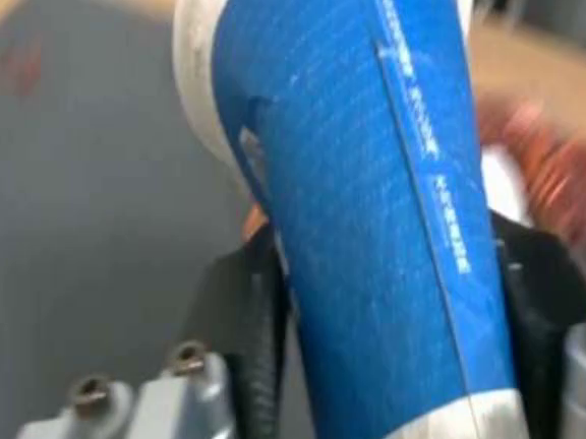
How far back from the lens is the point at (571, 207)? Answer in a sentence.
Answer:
The estimated depth of the point at (571, 207) from the camera is 11.8 inches.
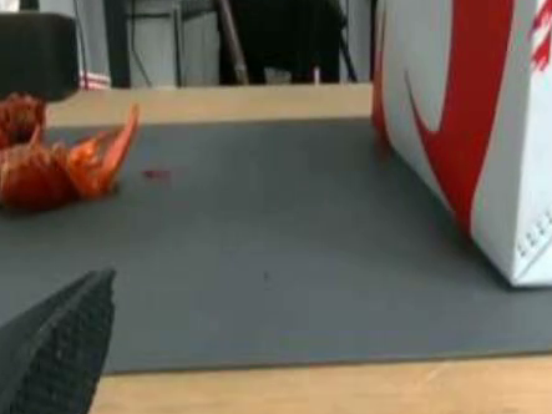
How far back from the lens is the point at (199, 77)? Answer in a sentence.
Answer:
The estimated depth of the point at (199, 77) from the camera is 90.9 inches.
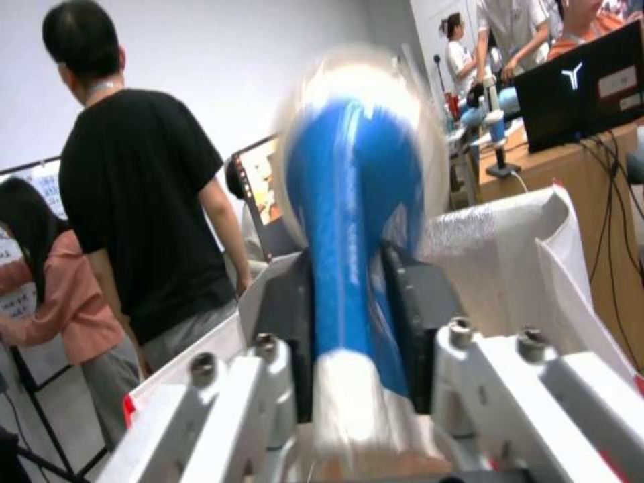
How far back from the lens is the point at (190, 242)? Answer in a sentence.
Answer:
The estimated depth of the point at (190, 242) from the camera is 40.3 inches.
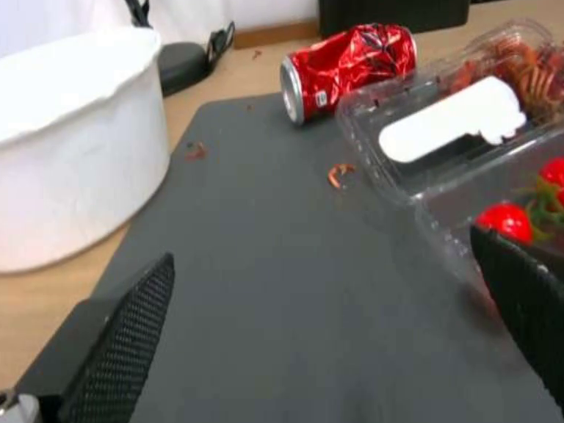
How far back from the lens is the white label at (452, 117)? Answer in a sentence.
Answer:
The estimated depth of the white label at (452, 117) from the camera is 11.2 inches.
